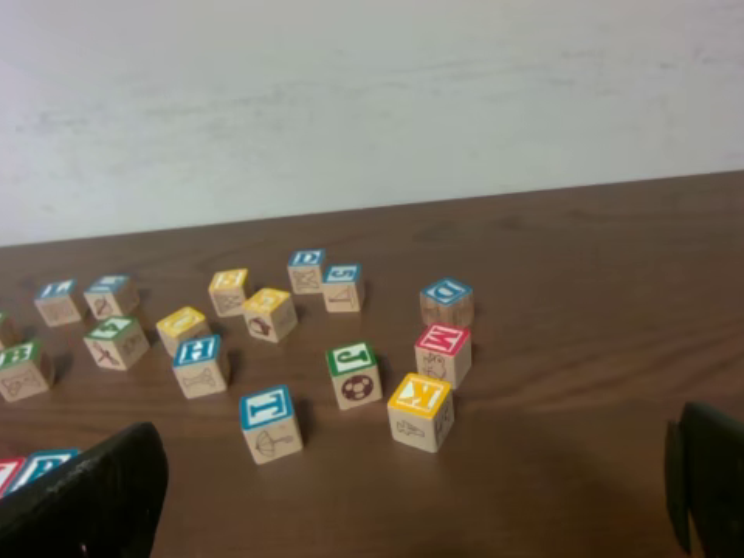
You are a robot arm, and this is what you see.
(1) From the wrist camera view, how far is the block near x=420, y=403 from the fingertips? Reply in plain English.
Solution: The straight-line distance between the gripper tips and the block near x=420, y=403 is 20.3 centimeters.
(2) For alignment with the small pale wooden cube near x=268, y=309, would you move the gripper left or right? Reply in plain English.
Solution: To line up with the small pale wooden cube near x=268, y=309, the gripper must shift left.
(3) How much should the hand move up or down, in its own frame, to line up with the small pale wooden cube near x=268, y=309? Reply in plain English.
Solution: For the arm to point straight at the small pale wooden cube near x=268, y=309, its up/down shift in the end effector's frame is 11.6 centimeters down.
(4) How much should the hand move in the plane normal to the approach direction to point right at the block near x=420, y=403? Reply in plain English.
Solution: To center the block near x=420, y=403 on the tool axis, the gripper moves 0.7 centimeters right and 11.8 centimeters down.
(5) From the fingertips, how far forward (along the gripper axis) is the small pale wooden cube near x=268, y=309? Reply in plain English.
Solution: The small pale wooden cube near x=268, y=309 lies ahead of the gripper tips, along the gripper axis, by 27.7 centimeters.
